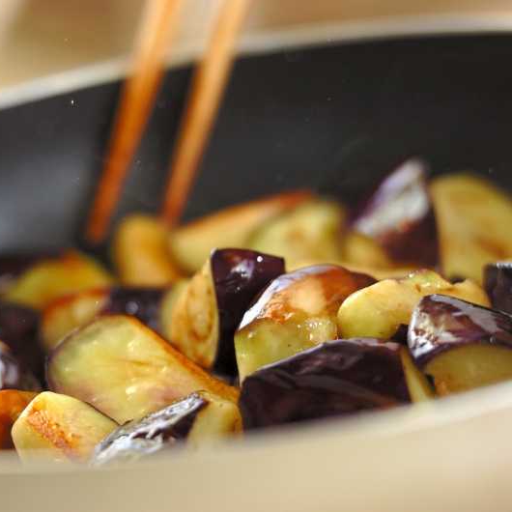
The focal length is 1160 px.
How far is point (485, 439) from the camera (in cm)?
20.3
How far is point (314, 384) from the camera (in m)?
0.229
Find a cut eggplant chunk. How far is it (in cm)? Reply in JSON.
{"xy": [126, 369], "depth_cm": 27.8}
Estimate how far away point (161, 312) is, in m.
0.363
